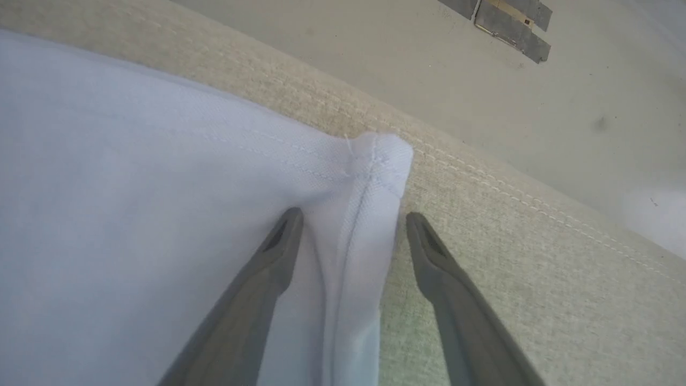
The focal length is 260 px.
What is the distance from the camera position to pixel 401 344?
109 millimetres

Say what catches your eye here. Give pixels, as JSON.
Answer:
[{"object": "pale floor", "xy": [536, 107]}]
